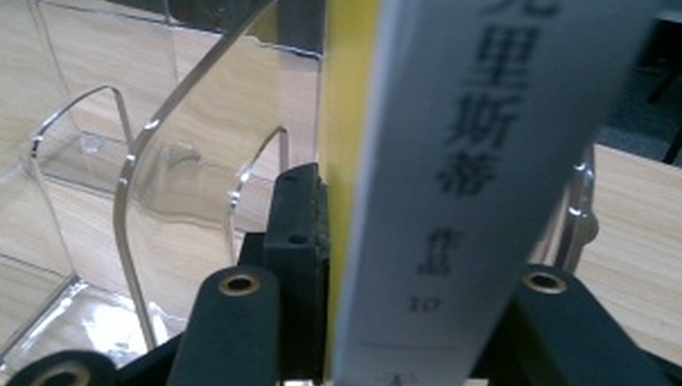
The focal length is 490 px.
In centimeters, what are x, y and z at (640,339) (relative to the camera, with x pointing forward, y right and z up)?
(22.2, 13.0, -6.4)

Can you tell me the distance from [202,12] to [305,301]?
183 millimetres

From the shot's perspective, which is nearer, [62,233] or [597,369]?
[597,369]

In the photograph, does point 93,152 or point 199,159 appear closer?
point 199,159

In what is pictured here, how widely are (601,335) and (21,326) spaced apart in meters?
0.22

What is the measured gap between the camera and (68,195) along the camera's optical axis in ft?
0.85

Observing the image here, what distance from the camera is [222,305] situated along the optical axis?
0.221 ft

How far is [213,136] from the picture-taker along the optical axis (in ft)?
0.48

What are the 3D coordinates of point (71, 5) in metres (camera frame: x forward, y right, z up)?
(0.180, -0.104, 0.072)

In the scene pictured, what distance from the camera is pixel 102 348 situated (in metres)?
0.20

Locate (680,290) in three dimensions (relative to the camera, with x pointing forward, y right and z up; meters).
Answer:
(0.244, 0.163, -0.046)

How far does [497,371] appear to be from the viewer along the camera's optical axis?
0.07 metres

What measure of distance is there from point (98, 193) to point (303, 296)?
0.731ft

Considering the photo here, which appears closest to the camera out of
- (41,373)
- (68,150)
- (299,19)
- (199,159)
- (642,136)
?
(41,373)

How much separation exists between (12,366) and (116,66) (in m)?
0.13

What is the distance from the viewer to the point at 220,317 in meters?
0.07

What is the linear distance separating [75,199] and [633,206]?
310mm

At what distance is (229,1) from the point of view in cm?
21.2

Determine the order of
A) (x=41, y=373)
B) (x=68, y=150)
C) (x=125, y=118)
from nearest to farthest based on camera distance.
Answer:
(x=41, y=373) → (x=125, y=118) → (x=68, y=150)

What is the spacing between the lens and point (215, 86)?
5.21 inches

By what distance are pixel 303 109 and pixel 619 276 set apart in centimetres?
17.4

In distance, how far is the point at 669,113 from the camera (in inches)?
65.34

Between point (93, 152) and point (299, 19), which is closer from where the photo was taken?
point (299, 19)
